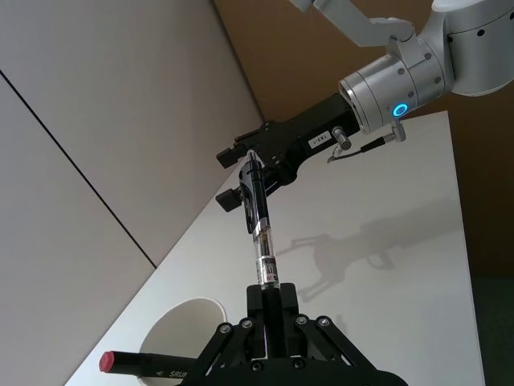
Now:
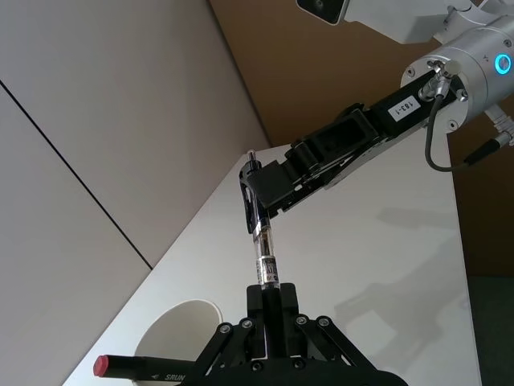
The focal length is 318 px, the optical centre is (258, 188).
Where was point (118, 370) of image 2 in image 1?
[124, 366]
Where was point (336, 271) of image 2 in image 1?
[338, 271]
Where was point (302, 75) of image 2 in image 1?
[305, 75]
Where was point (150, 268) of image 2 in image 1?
[154, 267]
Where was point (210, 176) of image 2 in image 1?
[213, 176]
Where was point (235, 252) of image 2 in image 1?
[238, 252]
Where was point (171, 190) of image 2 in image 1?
[175, 189]
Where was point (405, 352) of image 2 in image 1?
[405, 351]
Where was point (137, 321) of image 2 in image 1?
[142, 318]
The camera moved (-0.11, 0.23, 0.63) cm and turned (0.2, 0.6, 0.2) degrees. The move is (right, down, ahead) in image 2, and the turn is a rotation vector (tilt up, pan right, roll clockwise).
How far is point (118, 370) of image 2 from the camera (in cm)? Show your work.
In image 1: (124, 366)
Lens distortion: small
With the camera's turn undone = (124, 366) rotated by (-0.2, -0.6, -0.2) degrees = (120, 369)
Disparity in x = 120 - 118 = 2 px, too small to triangulate
Depth ≈ 24.5 cm
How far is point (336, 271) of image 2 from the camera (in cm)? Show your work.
In image 1: (338, 271)
Lens distortion: small
With the camera's turn undone = (338, 271) rotated by (-0.2, -0.6, -0.2) degrees = (335, 272)
Disparity in x = 335 - 336 = -1 px, too small to triangulate
Depth ≈ 42.5 cm
